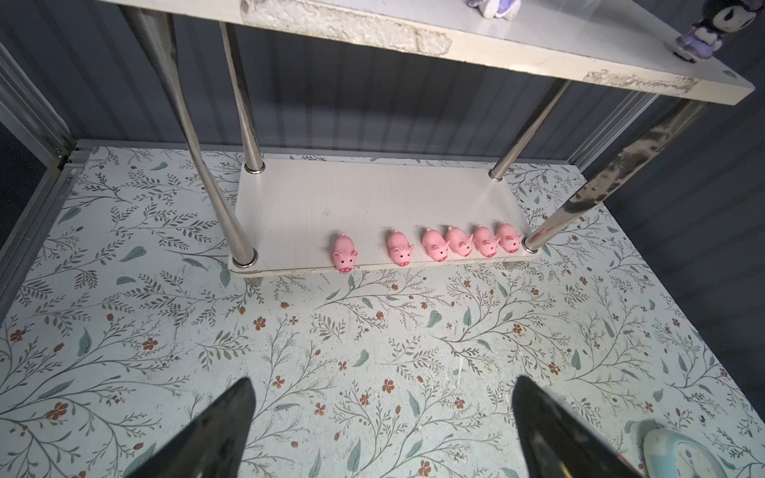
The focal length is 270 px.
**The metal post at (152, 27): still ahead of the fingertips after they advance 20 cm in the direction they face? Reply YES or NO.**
NO.

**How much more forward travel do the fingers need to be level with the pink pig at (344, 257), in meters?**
0.250 m.

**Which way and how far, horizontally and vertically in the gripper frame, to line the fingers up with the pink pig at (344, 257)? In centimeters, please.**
Left: 4.8 cm, down: 9.4 cm.

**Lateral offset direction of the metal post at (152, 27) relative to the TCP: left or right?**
Left.

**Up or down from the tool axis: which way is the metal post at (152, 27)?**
Up.

